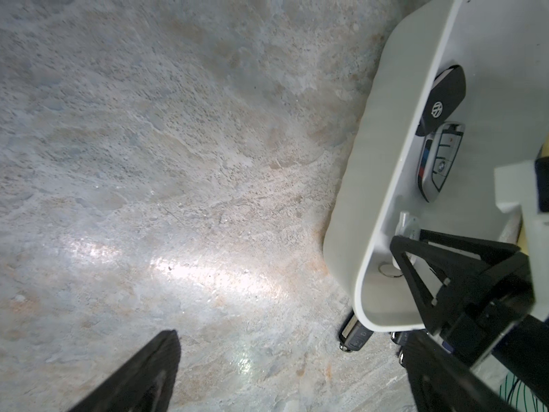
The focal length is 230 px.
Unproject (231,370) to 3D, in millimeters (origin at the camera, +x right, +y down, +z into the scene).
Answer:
(-39, 145, 218)

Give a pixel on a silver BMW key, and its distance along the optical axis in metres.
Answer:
[438, 160], 0.219 metres

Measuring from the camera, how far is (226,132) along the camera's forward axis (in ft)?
0.520

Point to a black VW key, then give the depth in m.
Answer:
(443,100), 0.196 m

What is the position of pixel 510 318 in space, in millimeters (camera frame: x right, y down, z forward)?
(152, 68, 137)

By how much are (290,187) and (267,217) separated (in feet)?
0.094

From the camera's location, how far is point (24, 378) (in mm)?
158

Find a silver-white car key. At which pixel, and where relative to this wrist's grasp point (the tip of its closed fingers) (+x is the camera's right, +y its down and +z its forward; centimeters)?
[404, 222], offset (12.7, -3.6, 13.3)

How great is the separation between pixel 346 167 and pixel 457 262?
11.1 centimetres

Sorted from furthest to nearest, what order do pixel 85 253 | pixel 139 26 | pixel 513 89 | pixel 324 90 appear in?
1. pixel 513 89
2. pixel 324 90
3. pixel 85 253
4. pixel 139 26

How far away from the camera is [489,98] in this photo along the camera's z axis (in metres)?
0.216

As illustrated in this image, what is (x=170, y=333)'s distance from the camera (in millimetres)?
93

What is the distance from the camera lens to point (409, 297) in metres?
0.220

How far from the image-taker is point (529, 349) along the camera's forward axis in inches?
5.65

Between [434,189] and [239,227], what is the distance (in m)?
0.204

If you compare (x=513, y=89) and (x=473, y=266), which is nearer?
(x=473, y=266)

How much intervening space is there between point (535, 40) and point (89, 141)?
322 millimetres

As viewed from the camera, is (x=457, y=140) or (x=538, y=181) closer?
(x=538, y=181)

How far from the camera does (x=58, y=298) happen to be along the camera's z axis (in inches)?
5.99

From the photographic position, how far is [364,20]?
0.169 m

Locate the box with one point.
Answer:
(366,179)
